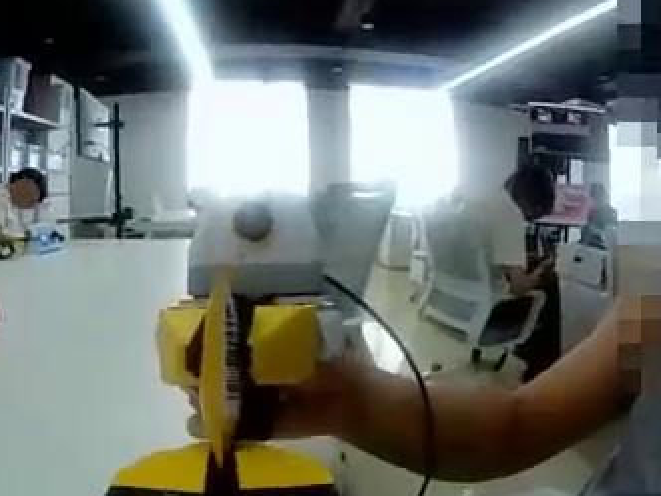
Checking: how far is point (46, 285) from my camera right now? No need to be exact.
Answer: Roughly 85 centimetres.
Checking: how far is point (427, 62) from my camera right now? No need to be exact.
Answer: Roughly 478 centimetres.
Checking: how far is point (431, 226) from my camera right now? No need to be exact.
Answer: Roughly 218 centimetres.
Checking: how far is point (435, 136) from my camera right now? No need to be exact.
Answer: Roughly 544 centimetres.
